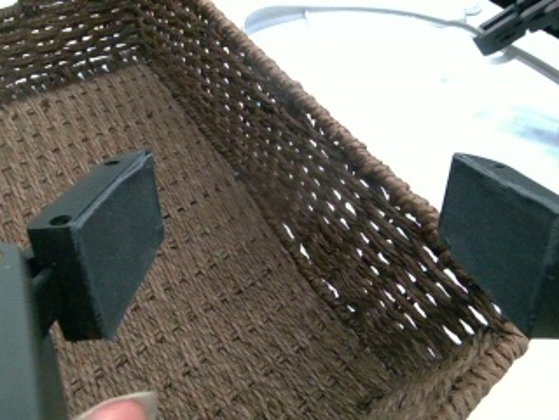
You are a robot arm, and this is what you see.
I need the actual distance from the spot at pixel <177, 86> to the spot at pixel <196, 305>, not the on-screen one. Report lengths in mm.
Answer:
202mm
need distance the spot at pixel <385, 382> to the spot at pixel <35, 74>
Report lengths in mm.
Answer:
370mm
camera to the spot at pixel <35, 74> distance pls
Report lengths in mm.
Answer:
330mm
From the camera's point of view, how much farther is the spot at pixel <196, 305> than the spot at pixel <507, 214>, in mm?
Answer:
157mm
